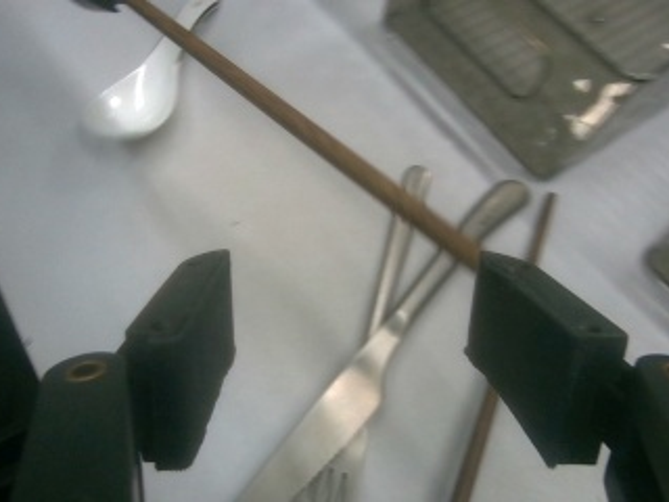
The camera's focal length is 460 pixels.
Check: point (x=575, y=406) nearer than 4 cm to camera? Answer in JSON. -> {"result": false}
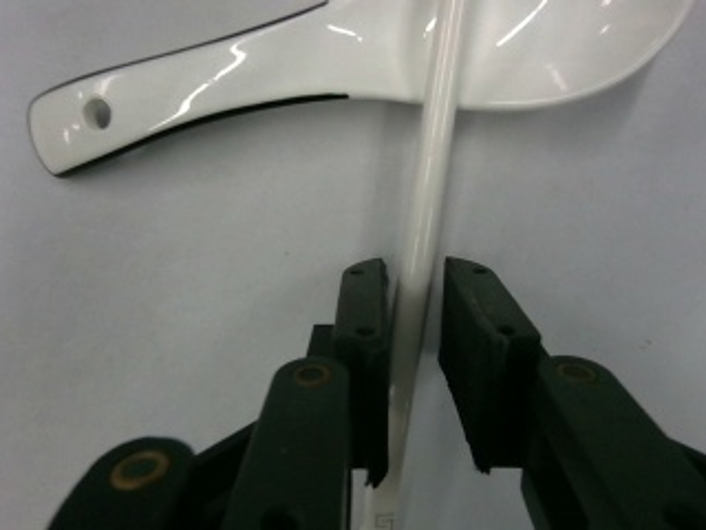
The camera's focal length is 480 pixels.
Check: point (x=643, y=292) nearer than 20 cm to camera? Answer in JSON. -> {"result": true}
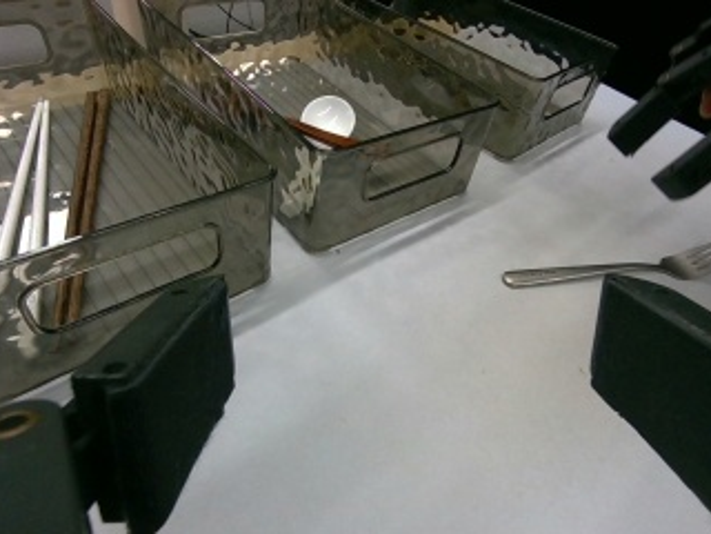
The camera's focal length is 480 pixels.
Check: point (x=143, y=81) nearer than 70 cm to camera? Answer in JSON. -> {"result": true}
